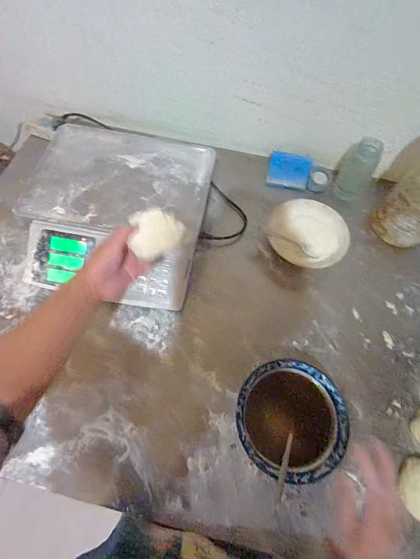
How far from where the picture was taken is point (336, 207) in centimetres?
69.8

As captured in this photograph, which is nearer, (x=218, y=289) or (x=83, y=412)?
(x=83, y=412)

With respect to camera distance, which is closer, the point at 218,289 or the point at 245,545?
the point at 245,545

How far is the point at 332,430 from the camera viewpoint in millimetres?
459

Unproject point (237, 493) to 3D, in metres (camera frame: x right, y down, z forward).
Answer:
(0.043, 0.335, 0.453)

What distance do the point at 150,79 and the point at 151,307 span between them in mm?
601

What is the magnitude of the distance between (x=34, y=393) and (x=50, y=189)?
410 millimetres

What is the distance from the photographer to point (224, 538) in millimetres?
424

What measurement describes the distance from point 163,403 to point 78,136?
0.57m

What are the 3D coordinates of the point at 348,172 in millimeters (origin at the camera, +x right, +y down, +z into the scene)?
(318, -246, 668)

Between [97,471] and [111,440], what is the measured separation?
1.81 inches

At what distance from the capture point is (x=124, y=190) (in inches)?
22.92

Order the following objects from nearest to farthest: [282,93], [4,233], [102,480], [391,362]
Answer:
[102,480] → [391,362] → [4,233] → [282,93]

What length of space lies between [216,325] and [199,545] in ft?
1.09

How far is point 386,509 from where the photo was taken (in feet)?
1.49

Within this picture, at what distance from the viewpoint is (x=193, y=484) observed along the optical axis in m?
0.46

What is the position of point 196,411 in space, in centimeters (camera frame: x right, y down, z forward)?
(-2.4, 23.1, 50.7)

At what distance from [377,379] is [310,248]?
0.28 m

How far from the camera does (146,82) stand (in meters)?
0.75

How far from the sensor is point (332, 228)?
61.1cm

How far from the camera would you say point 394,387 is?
0.53 meters

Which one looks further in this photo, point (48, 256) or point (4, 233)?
point (4, 233)

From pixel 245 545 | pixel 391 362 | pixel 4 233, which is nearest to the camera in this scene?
pixel 245 545
